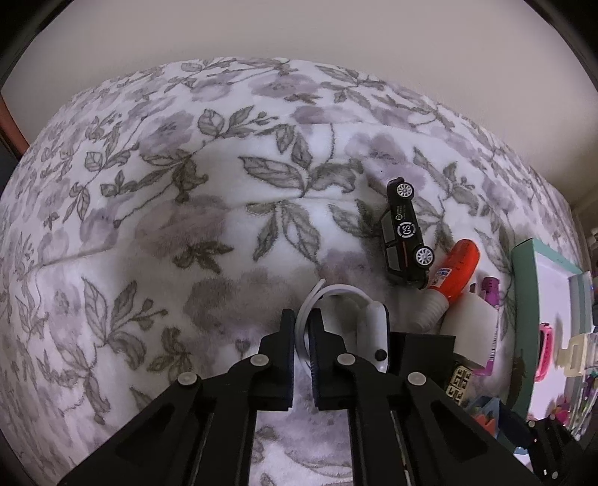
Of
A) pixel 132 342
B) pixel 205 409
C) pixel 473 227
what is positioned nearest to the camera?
pixel 205 409

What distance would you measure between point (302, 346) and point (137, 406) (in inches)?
4.67

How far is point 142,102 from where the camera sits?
193 millimetres

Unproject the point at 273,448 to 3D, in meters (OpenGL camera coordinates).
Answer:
(-0.014, -0.113, -0.100)

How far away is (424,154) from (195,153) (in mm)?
205

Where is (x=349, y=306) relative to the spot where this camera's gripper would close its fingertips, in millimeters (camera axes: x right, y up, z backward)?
(31, 5, -2)

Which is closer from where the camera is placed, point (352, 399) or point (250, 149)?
point (352, 399)

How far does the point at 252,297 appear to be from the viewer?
130mm

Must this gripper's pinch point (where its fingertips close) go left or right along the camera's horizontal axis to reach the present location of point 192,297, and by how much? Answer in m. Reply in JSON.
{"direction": "left", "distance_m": 0.063}

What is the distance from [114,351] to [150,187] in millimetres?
126

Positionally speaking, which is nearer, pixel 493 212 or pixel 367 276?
pixel 367 276

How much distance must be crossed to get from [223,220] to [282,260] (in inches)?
1.86

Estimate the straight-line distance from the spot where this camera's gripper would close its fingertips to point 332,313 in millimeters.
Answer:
20

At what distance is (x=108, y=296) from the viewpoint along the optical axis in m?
0.118

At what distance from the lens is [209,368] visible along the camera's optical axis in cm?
11.4

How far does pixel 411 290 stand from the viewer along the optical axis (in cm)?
13.7

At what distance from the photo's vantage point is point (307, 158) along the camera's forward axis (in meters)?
0.164

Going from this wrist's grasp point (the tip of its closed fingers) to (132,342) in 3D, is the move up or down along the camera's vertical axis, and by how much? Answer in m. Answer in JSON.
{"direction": "down", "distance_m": 0.020}

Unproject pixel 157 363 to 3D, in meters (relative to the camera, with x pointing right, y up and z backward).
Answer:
(-0.086, -0.065, -0.110)

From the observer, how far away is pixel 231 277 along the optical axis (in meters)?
0.132

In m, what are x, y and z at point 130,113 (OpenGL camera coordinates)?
(-0.208, 0.179, -0.186)

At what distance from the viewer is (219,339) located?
0.394 ft

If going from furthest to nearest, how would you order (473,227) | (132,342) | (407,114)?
(407,114) > (473,227) > (132,342)

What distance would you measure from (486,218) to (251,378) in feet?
0.767

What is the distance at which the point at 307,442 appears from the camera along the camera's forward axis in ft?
0.336

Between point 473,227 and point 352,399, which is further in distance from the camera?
point 473,227

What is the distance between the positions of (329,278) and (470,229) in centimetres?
14.0
